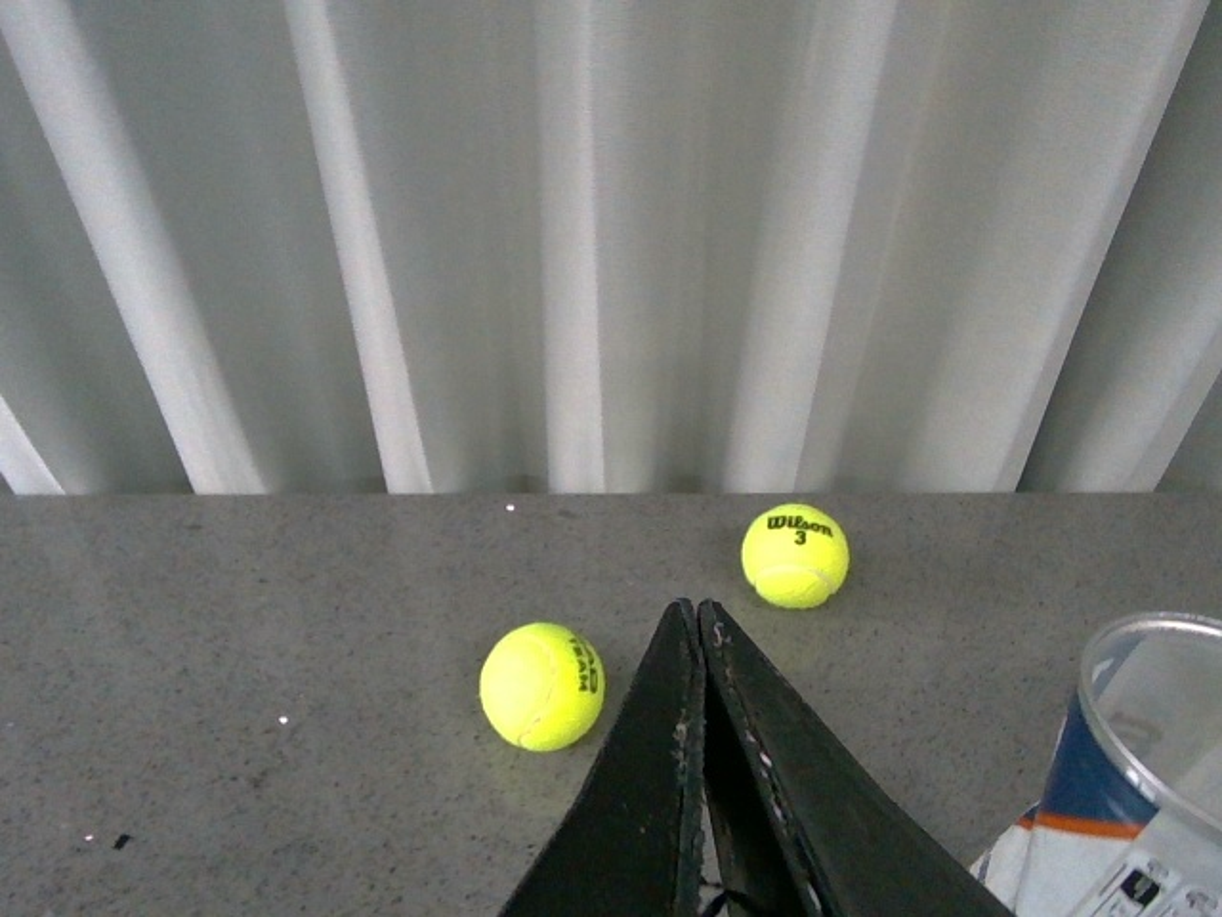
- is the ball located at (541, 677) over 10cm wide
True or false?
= false
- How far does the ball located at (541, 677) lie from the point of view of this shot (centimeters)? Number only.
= 39.1
